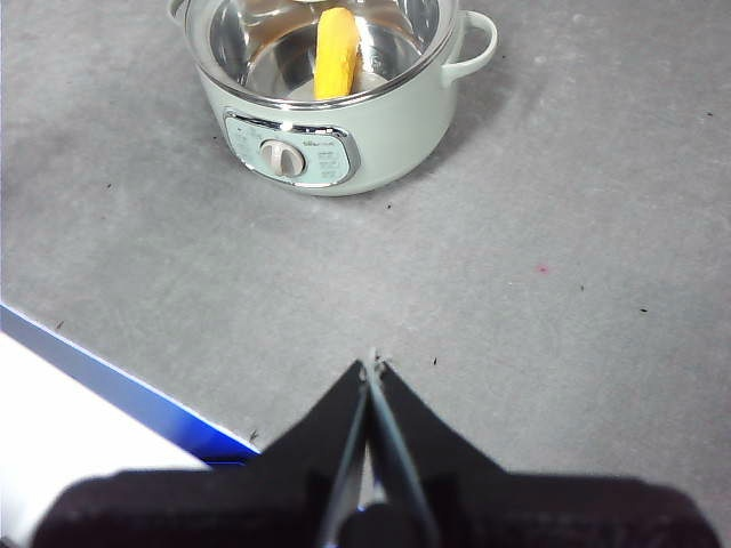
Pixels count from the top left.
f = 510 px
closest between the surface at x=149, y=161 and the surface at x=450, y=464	The surface at x=450, y=464
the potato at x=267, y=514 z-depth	Potato not visible
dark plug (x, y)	Can't see any dark plug
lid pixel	x=246, y=51
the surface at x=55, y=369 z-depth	458 mm
